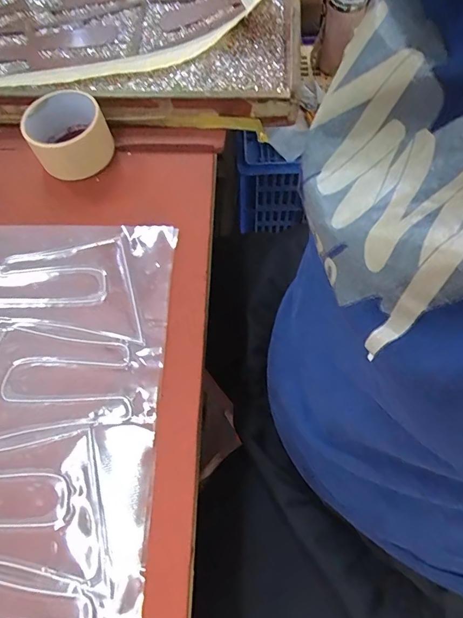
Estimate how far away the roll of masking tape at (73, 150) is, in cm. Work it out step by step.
Edges: (46, 94), (89, 178)
Real size ≈ 10.6 cm
Size in pixels = √((89 - 46)² + (178 - 94)²) = 94 px
Focal length ≈ 410 px
Depth = focal length · real size / size in pixels = 410 · 10.6 / 94 = 46.2 cm
